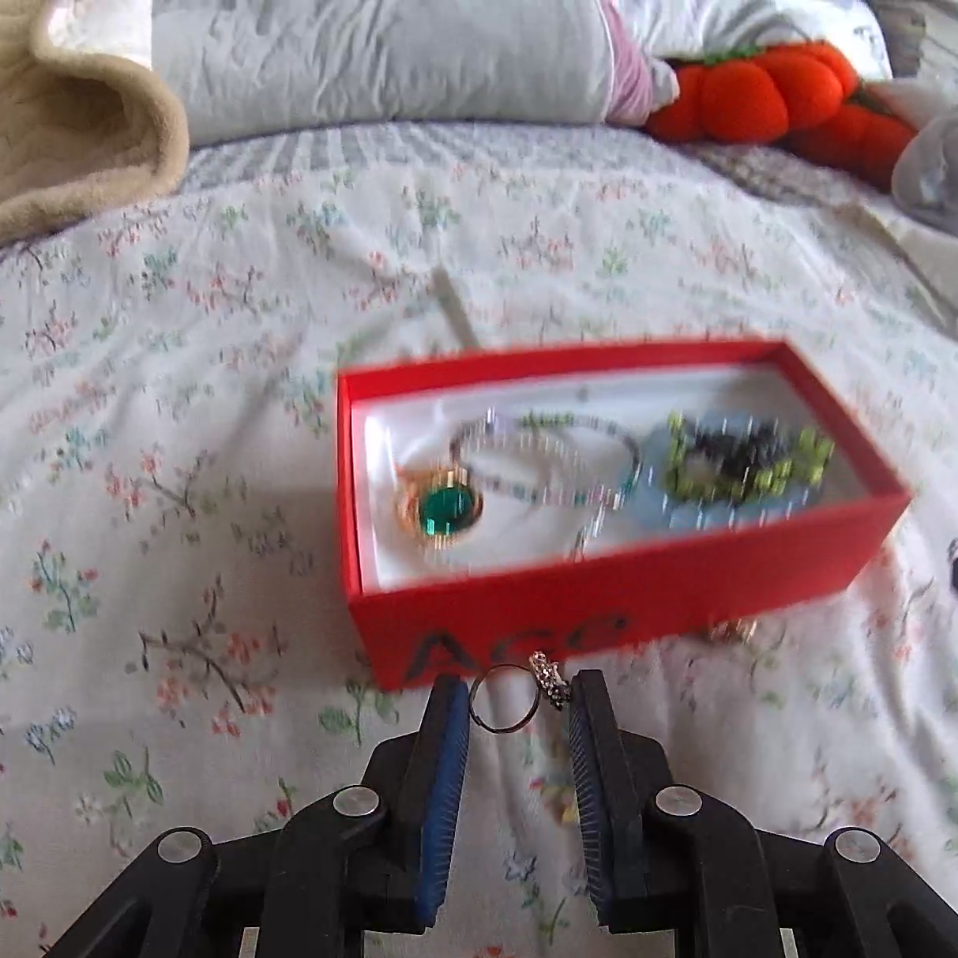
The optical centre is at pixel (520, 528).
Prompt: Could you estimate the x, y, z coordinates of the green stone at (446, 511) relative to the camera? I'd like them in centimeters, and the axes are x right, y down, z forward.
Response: (-2.2, -0.6, 16.3)

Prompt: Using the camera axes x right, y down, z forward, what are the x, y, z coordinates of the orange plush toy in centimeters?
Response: (37.0, -59.4, 55.4)

